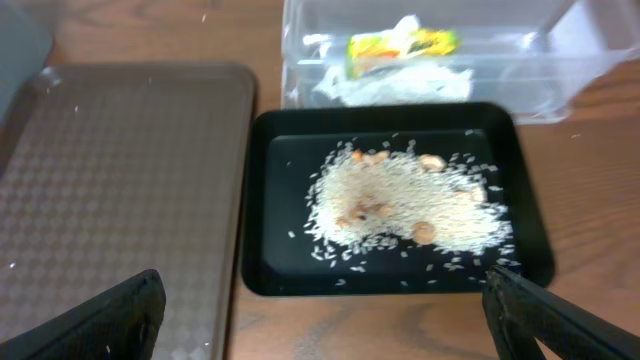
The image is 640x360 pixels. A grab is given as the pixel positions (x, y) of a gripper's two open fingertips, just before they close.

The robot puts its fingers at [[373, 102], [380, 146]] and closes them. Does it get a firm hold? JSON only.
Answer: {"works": true}

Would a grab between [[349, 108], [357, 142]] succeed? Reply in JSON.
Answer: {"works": true}

